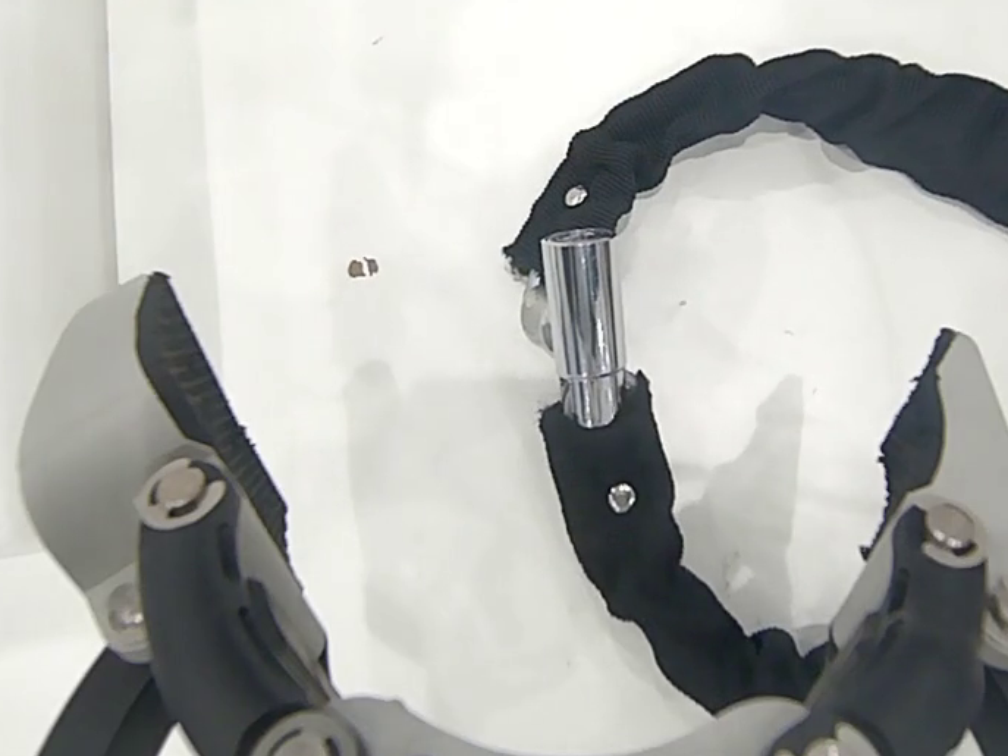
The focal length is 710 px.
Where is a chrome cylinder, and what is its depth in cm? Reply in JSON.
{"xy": [577, 259], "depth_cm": 17.3}
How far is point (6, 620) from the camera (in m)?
0.203
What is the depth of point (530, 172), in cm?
21.7
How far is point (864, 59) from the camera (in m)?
0.193
